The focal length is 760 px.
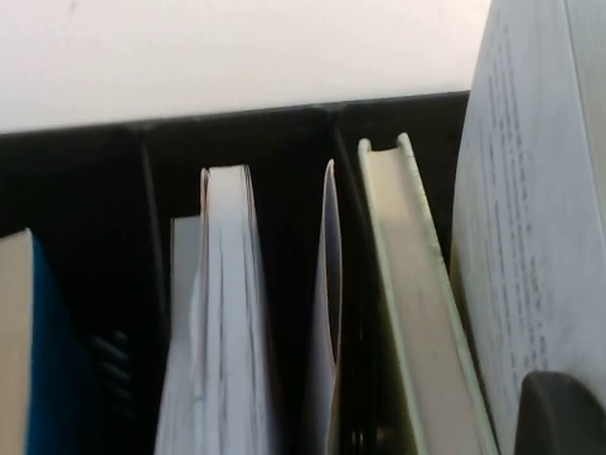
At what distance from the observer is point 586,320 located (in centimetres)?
15.0

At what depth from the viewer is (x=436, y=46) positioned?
367 mm

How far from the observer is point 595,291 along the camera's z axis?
14.5 centimetres

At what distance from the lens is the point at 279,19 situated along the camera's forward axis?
36.8 cm

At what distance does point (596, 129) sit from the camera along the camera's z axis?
0.479 feet

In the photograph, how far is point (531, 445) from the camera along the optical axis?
10.3 centimetres

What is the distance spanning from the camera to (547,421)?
9.3 centimetres

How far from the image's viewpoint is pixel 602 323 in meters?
0.140

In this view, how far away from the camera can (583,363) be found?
151 mm
